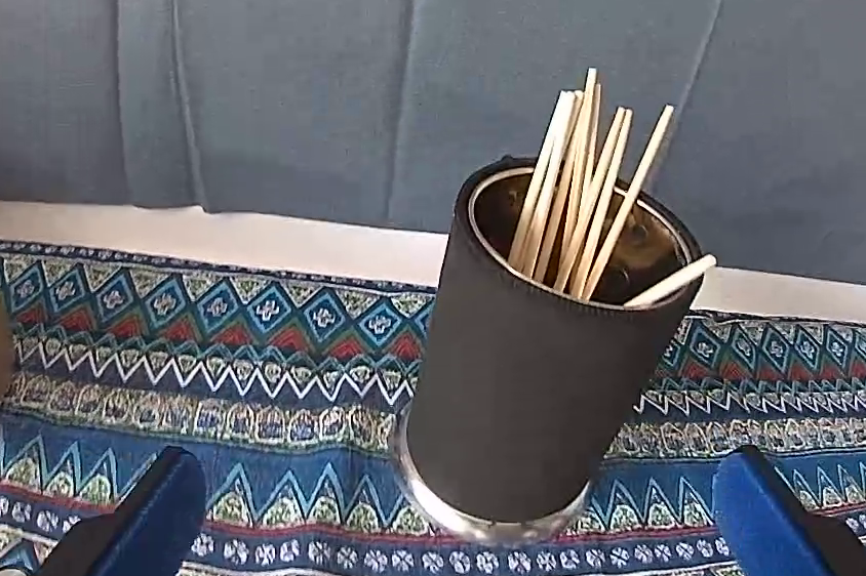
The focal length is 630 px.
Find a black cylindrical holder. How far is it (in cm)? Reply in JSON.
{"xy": [530, 377], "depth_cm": 24.2}
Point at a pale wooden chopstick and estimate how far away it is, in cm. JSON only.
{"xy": [684, 276], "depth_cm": 22.0}
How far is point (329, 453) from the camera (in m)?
0.326
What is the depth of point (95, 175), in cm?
43.6
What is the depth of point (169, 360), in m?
0.355
